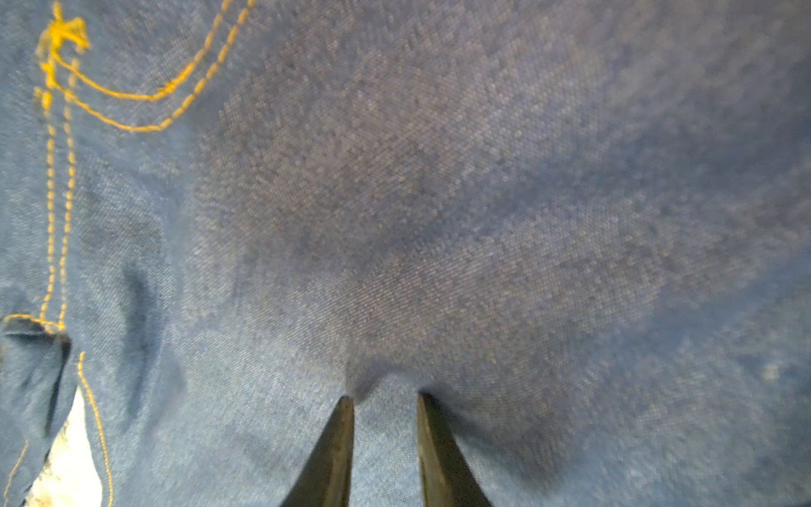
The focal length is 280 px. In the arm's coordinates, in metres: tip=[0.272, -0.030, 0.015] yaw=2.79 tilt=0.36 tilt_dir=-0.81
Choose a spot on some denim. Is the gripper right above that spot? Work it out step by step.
Denim: pixel (485, 203)
Where the gripper would land: (390, 392)
Gap right in the image ≈ 0.027 m
Gap up in the image ≈ 0.064 m
Image right, in the arm's axes = (cos(yaw), sin(yaw)) = (cos(2.79), sin(2.79)) = (-0.939, 0.344)
Image up, in the arm's axes = (-sin(yaw), cos(yaw)) = (-0.344, -0.939)
Move = gap right · image right + gap up · image up = 0.027 · (-0.939, 0.344) + 0.064 · (-0.344, -0.939) = (-0.047, -0.051) m
Goal = tip + move = (0.272, -0.030) + (-0.047, -0.051) = (0.225, -0.081) m
Length of the move = √((-0.047)² + (-0.051)²) = 0.069 m
Lined up (within 0.02 m)? 0.069 ≥ 0.02, so no
